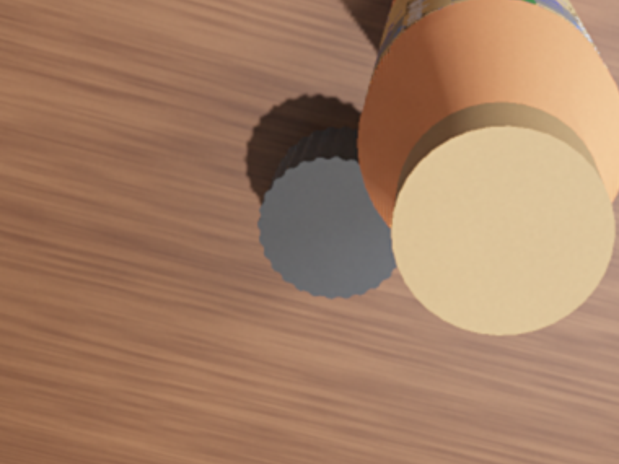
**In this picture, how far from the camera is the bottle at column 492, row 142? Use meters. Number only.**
0.150

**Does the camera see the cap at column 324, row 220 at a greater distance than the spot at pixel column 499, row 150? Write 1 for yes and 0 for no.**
1

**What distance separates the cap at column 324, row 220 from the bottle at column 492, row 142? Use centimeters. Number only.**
12.4

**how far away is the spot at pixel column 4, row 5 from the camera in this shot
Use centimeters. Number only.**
29.1

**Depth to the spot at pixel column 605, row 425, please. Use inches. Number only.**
12.3

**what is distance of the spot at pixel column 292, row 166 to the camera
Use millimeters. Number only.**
270

